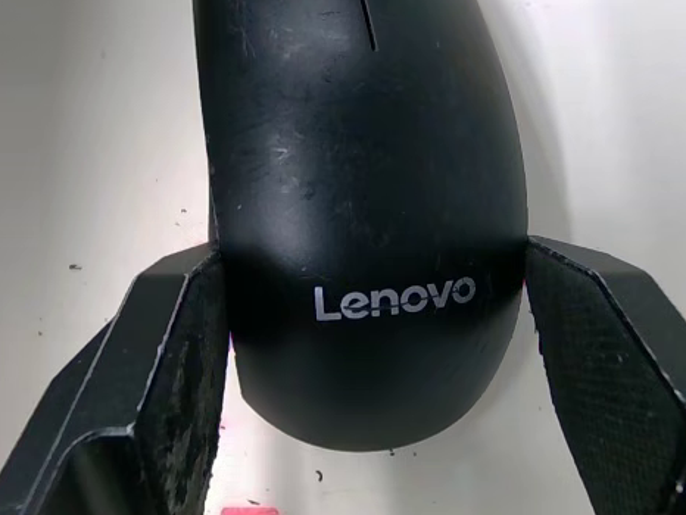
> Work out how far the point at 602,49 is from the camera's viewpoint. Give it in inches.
The camera is 6.0 inches from the point at 602,49.
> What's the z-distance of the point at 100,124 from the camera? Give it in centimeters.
It's about 13.8 centimeters away.
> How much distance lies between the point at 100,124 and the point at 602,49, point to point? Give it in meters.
The distance is about 0.132 meters.
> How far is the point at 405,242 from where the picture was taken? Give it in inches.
Somewhere near 3.7 inches.
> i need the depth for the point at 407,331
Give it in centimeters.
Maybe 9.5 centimeters.
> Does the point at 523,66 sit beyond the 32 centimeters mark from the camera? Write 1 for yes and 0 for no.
0
